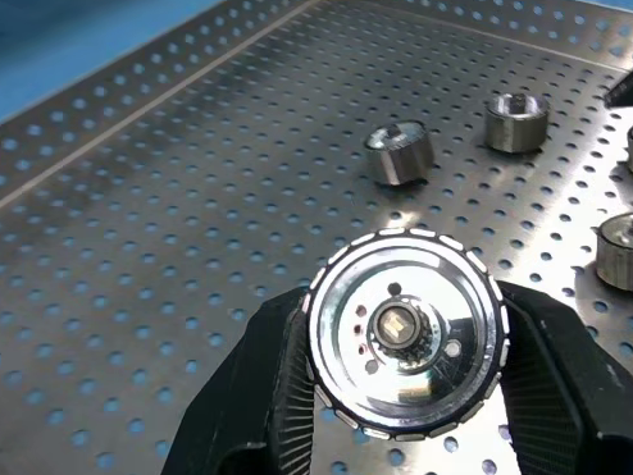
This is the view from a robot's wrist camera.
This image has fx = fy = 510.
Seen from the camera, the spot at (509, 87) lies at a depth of 34 cm.
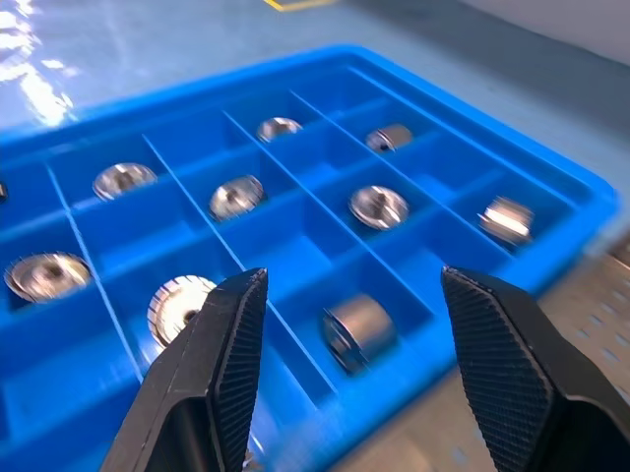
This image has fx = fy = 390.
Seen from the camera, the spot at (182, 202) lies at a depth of 24 cm.
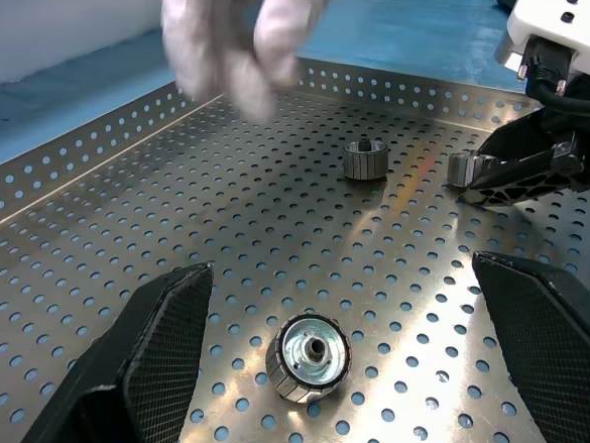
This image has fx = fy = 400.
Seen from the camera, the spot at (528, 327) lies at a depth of 8 cm.
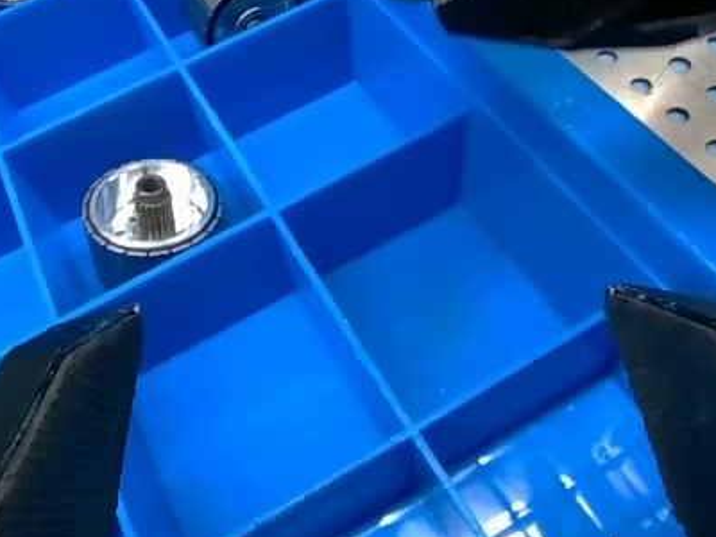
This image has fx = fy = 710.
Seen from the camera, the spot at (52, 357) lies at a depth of 8 cm.
